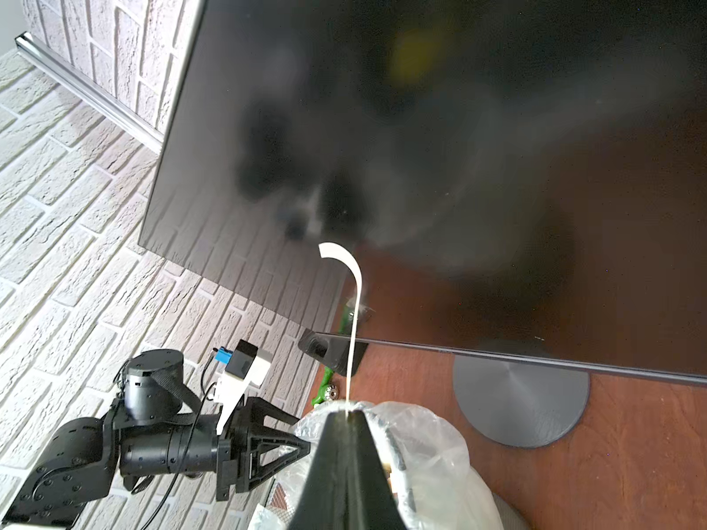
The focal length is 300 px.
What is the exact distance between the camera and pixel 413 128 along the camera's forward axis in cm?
11.5

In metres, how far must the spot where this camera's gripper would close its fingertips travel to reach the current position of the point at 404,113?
0.105

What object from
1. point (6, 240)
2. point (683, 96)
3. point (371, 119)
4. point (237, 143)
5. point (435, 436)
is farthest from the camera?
point (6, 240)

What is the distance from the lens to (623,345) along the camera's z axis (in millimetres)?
206

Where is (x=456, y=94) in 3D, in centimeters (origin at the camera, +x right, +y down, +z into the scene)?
(3.4, -5.3, 9.9)

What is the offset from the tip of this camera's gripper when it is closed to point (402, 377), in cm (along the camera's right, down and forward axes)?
(10.2, 17.0, 53.2)

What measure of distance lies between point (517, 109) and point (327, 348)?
30.29 inches

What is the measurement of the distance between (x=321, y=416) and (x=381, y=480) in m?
0.313

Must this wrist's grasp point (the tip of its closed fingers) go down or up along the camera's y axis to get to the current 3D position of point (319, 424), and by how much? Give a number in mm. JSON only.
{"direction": "down", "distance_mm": 129}

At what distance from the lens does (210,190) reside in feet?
0.696

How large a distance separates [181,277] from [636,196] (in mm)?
830

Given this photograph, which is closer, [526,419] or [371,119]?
[371,119]

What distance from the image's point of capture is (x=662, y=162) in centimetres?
9.7

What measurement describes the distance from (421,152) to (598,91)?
0.187 ft

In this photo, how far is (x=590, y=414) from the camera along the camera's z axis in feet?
1.256

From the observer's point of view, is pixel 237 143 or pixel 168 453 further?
pixel 168 453

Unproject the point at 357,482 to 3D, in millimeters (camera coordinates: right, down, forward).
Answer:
(1, 45, 66)

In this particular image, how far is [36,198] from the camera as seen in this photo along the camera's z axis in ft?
1.956

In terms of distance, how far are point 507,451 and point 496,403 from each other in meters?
0.059

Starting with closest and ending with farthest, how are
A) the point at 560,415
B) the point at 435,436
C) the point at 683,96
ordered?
the point at 683,96, the point at 435,436, the point at 560,415

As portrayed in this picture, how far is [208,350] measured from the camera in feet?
2.480

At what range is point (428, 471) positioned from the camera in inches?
9.22

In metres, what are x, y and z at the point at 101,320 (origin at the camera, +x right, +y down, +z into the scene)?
(-0.544, 0.111, 0.632)

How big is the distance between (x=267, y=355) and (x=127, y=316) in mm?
503

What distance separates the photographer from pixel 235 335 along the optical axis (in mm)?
804

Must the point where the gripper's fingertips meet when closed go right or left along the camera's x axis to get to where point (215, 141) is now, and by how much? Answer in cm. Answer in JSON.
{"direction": "left", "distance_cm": 7.4}

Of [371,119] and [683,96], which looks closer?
[683,96]
